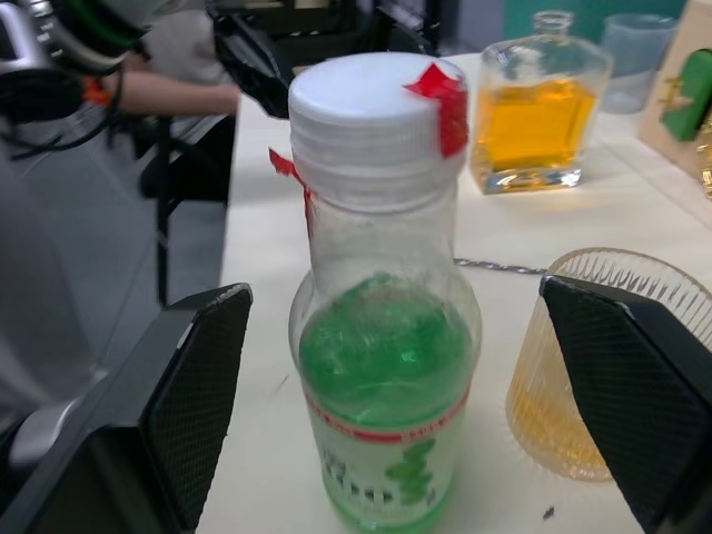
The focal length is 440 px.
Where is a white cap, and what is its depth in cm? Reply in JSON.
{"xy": [364, 132], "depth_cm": 7.6}
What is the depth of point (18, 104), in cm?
28.9
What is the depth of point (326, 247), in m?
0.11
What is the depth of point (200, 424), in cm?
7.1
